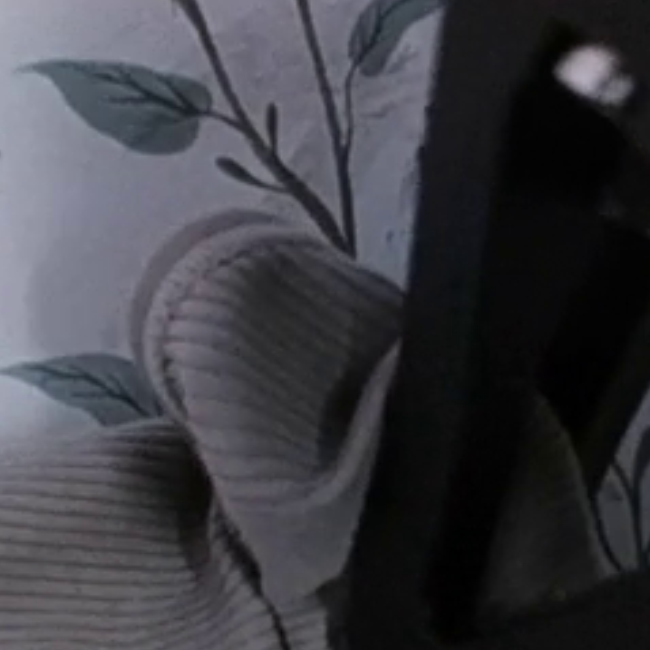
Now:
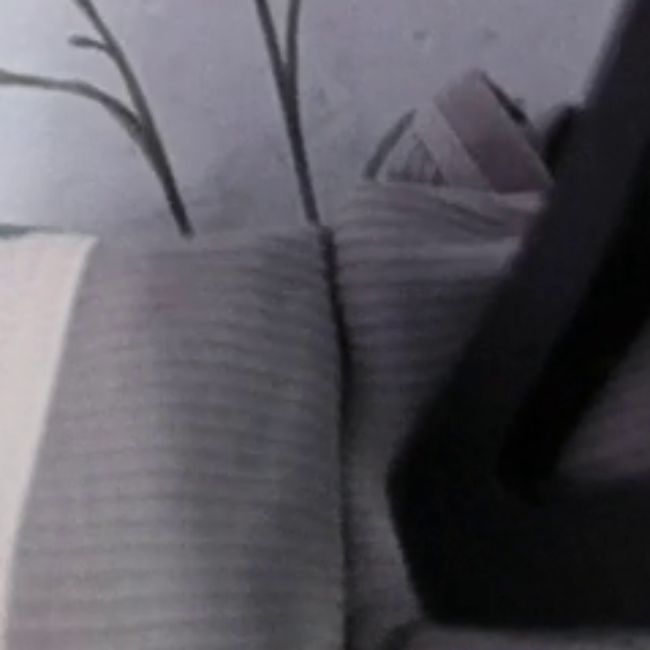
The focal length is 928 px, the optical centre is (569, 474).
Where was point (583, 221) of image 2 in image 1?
moved
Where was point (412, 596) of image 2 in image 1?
moved
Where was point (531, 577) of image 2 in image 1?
moved
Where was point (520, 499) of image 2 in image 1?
moved
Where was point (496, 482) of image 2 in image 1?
moved
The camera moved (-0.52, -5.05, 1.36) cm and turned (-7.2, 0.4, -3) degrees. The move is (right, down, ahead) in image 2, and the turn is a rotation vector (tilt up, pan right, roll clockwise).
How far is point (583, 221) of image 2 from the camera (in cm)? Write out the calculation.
Same point in image 1: it moved, so can't triangulate
Depth ~ 7.0 cm
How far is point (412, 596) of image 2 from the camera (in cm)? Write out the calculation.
Same point in image 1: it moved, so can't triangulate
Depth ~ 8.7 cm
